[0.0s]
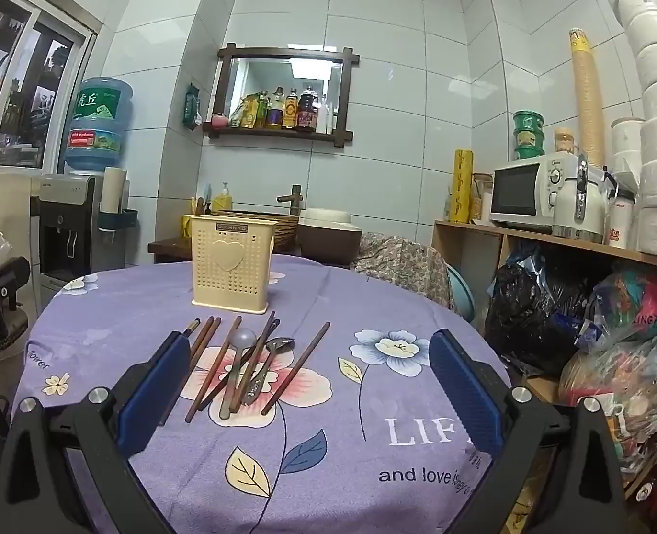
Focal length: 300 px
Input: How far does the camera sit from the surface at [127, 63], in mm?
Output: 895
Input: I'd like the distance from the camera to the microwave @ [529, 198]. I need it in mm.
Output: 841
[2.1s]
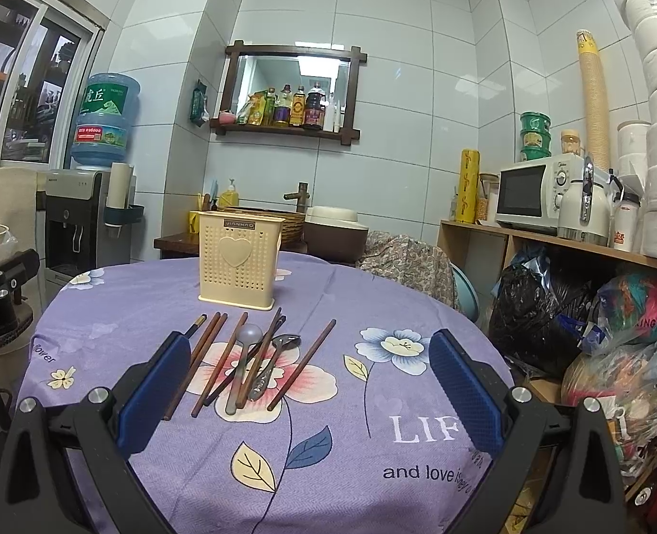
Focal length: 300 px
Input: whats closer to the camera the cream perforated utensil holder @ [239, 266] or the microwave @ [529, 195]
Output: cream perforated utensil holder
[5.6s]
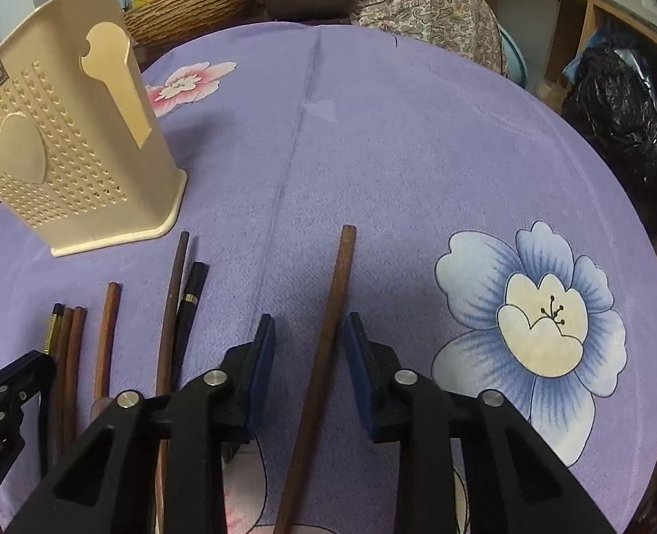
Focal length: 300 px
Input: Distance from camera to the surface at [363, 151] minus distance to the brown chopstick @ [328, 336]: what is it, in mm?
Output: 64
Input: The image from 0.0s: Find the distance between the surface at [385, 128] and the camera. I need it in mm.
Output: 1400
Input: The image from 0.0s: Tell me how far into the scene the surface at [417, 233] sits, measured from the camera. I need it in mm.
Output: 1514
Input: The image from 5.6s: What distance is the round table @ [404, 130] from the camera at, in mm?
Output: 204
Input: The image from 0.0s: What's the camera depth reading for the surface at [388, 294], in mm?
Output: 691
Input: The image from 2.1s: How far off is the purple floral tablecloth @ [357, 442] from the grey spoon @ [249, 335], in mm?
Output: 208
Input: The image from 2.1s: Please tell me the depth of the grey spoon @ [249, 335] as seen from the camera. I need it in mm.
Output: 371
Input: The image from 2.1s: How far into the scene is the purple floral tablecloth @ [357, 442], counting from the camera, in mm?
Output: 220
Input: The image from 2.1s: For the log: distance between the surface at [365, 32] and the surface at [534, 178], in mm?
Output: 1220
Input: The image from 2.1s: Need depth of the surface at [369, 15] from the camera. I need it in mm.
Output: 1239
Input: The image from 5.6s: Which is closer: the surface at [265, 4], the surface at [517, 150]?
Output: surface at [517, 150]
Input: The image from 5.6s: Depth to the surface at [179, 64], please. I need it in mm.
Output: 327
